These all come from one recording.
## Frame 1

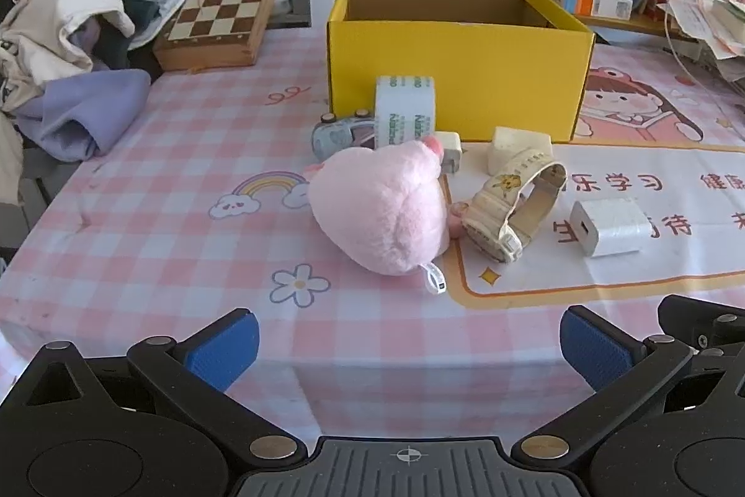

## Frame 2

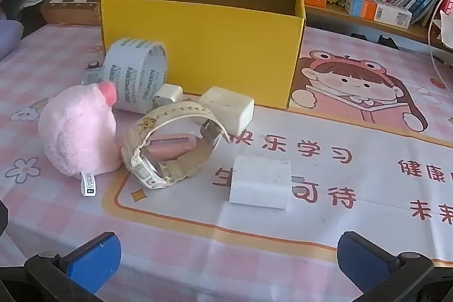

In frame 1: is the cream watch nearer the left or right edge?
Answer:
right
